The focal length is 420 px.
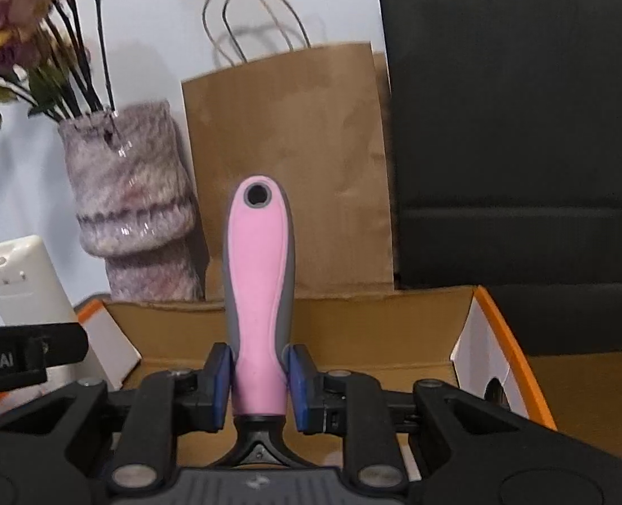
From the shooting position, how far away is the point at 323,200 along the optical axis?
376 millimetres

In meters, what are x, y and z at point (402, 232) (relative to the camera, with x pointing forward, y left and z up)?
(0.327, -0.072, 0.016)

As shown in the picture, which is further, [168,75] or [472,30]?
[168,75]

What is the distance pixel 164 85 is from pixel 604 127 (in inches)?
18.08

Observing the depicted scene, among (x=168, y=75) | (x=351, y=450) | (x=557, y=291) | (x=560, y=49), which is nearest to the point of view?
(x=351, y=450)

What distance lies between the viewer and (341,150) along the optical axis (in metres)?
0.36

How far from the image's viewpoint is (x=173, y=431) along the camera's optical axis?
0.225 feet

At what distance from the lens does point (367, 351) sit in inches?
13.26

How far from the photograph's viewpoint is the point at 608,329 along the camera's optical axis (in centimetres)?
29.9

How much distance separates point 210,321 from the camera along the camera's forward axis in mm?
345

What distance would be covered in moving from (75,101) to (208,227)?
0.20m

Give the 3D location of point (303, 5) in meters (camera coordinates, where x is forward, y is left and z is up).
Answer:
(0.383, 0.001, 0.257)

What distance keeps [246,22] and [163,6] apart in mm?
112

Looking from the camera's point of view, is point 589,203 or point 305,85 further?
point 305,85

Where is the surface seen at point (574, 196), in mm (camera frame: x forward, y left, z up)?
(282, -210, 44)

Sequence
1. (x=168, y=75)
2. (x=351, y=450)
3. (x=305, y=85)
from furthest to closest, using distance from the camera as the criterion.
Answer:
(x=168, y=75) → (x=305, y=85) → (x=351, y=450)

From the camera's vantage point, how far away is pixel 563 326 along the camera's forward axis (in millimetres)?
312

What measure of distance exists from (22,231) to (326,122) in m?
0.57

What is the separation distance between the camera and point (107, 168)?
0.36 meters

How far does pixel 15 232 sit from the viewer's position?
0.61 meters

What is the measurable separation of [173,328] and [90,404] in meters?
0.29

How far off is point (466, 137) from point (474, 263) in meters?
0.10

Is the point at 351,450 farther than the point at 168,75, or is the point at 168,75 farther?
the point at 168,75
